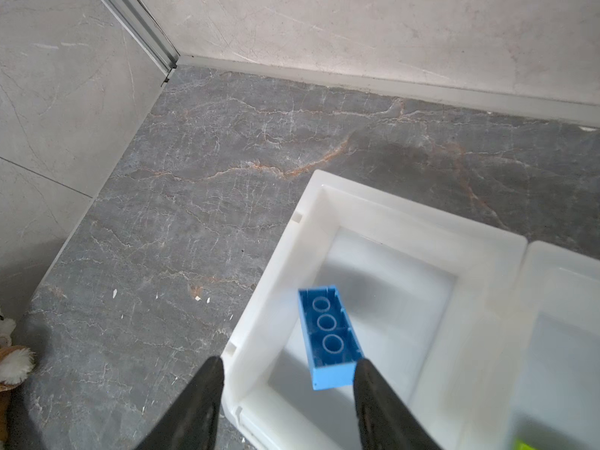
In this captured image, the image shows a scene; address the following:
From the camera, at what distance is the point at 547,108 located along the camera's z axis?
0.229 m

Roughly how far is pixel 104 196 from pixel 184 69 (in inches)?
9.08

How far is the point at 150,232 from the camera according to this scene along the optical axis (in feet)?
1.048

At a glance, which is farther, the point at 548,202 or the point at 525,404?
the point at 548,202

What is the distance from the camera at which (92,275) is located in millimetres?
330

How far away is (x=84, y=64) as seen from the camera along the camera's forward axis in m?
0.382

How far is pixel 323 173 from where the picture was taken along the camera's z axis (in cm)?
17.2

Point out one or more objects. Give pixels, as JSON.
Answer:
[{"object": "blue lego", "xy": [327, 338]}]

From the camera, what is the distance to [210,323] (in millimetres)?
252

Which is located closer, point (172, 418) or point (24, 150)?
point (172, 418)

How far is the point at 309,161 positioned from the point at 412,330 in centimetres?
17.8

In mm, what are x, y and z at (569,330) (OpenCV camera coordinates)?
(168, 61, 166)

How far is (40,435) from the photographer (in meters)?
0.276

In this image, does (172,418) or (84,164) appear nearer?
(172,418)

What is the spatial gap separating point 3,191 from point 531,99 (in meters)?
0.661

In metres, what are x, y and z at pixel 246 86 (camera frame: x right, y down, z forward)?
(-0.076, -0.180, 0.346)

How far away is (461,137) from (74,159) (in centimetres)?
55.9

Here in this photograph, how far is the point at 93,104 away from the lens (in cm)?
40.8
